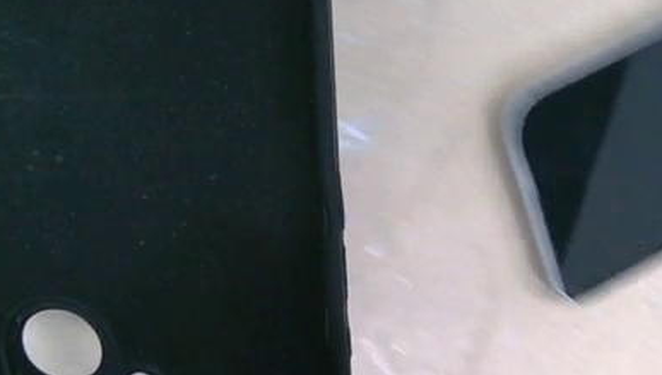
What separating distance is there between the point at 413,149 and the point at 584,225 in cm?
5.8

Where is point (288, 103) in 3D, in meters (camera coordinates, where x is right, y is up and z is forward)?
(-0.008, 0.017, 0.154)

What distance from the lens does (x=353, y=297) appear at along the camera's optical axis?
21.4cm

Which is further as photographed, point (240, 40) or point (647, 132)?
point (647, 132)

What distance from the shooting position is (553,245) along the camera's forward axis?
8.53 inches

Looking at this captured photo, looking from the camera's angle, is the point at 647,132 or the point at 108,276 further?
the point at 647,132

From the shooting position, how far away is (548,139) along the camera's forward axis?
0.209 meters

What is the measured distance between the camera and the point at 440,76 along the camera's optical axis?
20.9 cm

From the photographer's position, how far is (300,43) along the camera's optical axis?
153 mm

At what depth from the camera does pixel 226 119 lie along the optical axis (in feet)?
0.504

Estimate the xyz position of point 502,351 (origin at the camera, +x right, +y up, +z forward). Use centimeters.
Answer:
(5.6, -5.3, 23.1)

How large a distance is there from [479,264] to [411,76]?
6.1cm

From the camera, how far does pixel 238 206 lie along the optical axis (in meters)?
0.157

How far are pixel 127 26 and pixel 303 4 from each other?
0.034 metres

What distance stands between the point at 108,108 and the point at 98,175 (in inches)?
0.54

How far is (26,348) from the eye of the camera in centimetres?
16.3

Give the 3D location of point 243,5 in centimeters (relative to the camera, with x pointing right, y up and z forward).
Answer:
(-1.7, 3.5, 15.1)

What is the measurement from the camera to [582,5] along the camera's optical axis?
215 millimetres

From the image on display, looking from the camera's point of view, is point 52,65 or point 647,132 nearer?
point 52,65

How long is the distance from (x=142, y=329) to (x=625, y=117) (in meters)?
0.148

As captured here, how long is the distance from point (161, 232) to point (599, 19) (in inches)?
5.59
